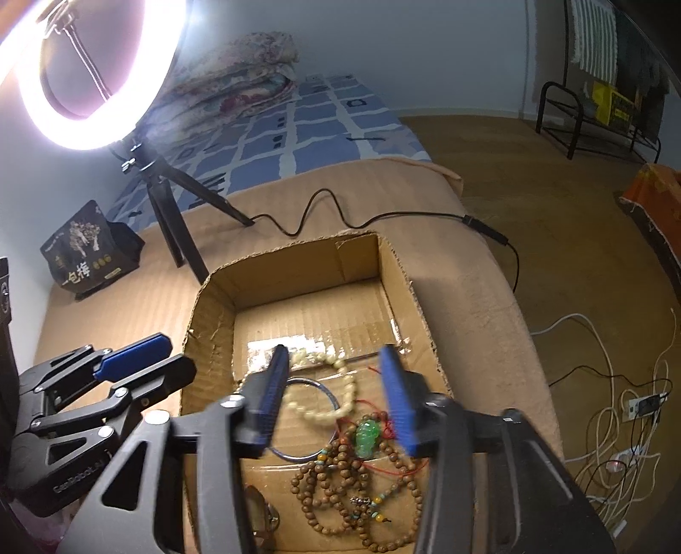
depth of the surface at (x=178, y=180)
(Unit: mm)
roughly 235 mm
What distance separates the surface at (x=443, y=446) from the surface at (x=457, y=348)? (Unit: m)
roughly 0.169 m
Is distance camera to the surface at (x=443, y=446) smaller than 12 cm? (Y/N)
Y
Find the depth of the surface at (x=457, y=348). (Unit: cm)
roughly 20.5 cm
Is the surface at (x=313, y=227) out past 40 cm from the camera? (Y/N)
N
